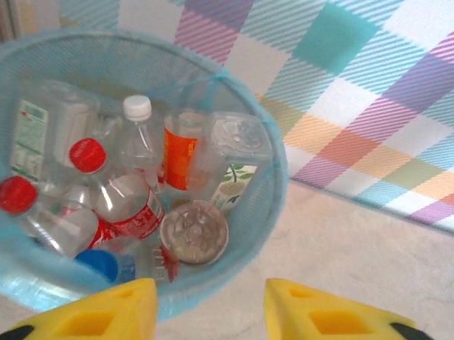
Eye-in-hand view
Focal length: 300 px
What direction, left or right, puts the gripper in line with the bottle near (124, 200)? Aligning the TCP with the bottle near (124, 200) requires a shift to the left.
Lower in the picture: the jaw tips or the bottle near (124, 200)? The jaw tips are lower in the picture.
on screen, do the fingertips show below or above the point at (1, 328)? The fingertips appear above the point at (1, 328) in the photo.
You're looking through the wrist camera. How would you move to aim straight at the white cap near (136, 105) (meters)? Aiming the tool tip at the white cap near (136, 105) without moving forward requires 0.084 m left and 0.001 m up.
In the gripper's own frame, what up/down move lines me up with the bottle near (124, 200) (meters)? The gripper's vertical error to the bottle near (124, 200), expressed in its own frame, is 0.085 m down.
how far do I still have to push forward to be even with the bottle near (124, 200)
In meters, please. The approach depth from the fingertips to the bottle near (124, 200) is about 0.211 m.
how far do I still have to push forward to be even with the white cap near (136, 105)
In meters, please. For the fingertips to be even with the white cap near (136, 105), the arm must advance 0.279 m.
